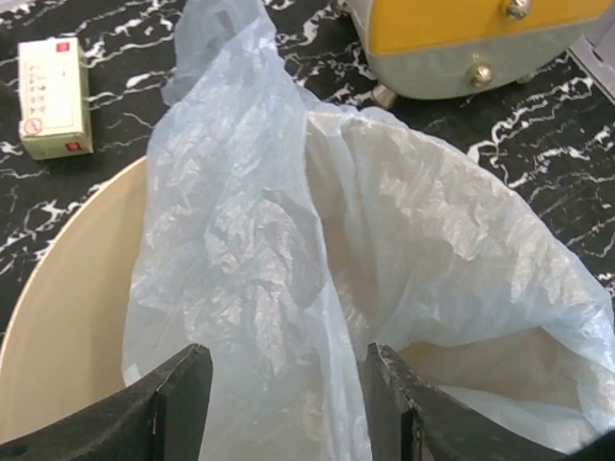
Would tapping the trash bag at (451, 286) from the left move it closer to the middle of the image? no
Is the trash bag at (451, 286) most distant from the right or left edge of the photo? left
